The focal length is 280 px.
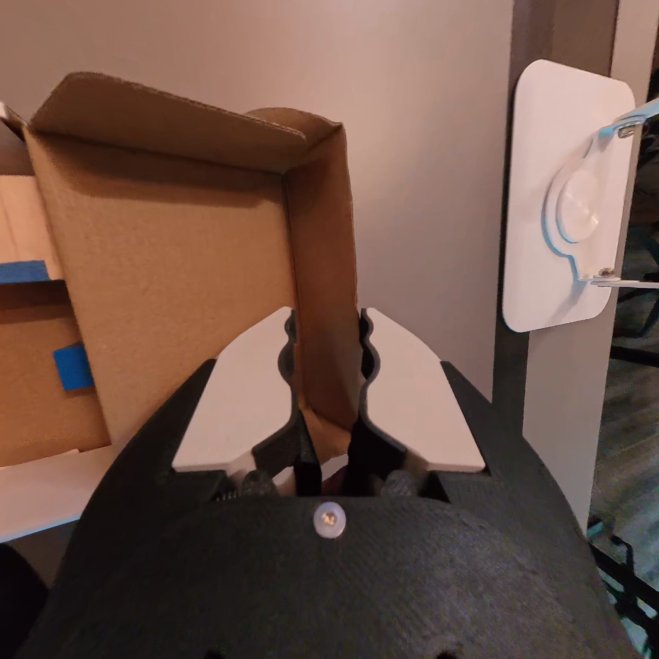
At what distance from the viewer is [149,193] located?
115mm

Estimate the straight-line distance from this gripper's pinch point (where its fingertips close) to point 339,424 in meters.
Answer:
0.066

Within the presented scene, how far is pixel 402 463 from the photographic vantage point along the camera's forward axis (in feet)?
0.218

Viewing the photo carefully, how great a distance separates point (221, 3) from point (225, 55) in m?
0.024

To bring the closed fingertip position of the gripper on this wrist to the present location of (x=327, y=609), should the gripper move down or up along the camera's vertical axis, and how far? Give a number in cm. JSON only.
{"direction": "down", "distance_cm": 4.9}

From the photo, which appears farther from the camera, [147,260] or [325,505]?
[147,260]

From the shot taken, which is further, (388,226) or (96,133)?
(388,226)

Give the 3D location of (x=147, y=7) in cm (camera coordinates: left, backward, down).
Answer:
(9.2, -13.9, -16.2)

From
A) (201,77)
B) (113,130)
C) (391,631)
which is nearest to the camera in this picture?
(391,631)

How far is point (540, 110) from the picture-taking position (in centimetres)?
23.4

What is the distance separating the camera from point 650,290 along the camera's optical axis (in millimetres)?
1489

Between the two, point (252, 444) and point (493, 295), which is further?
point (493, 295)

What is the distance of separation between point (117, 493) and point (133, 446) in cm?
1.1

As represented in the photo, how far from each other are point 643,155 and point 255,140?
7.026ft

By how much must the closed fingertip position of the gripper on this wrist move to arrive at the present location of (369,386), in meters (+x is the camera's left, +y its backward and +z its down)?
(-0.012, 0.061, 0.026)

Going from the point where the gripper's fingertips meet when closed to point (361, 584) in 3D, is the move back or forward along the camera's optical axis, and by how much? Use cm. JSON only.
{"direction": "back", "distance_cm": 10.2}

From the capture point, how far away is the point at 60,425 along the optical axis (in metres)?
0.156

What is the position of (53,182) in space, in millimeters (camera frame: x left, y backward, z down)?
(100, -100, -53)

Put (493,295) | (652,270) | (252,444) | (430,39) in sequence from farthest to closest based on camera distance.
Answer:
(652,270) > (493,295) > (430,39) > (252,444)

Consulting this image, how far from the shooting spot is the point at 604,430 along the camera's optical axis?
1.744 metres

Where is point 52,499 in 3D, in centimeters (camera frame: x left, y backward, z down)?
(12.6, -12.6, 7.7)

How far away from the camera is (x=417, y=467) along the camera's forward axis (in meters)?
0.064

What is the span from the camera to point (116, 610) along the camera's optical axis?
4.0cm

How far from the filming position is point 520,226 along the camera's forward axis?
9.81 inches

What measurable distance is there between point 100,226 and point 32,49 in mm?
103

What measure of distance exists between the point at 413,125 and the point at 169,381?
230mm
